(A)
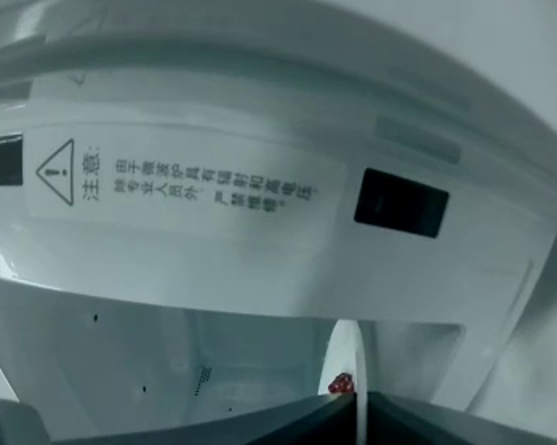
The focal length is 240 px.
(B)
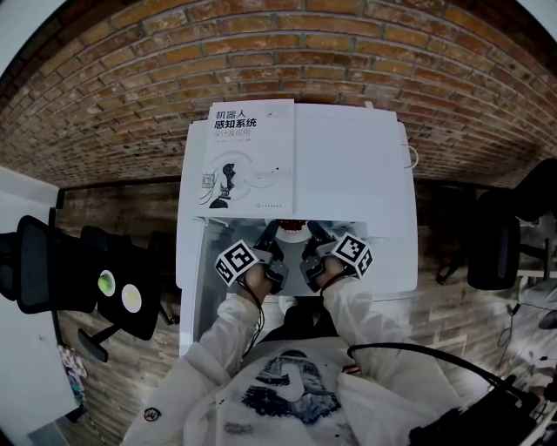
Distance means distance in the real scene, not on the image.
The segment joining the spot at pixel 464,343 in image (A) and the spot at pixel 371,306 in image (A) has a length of four centimetres.
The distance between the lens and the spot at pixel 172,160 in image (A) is five centimetres.
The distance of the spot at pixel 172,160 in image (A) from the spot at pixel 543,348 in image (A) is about thirteen centimetres.
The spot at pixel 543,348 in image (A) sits five centimetres from the camera.
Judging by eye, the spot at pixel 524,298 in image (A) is five centimetres from the camera.
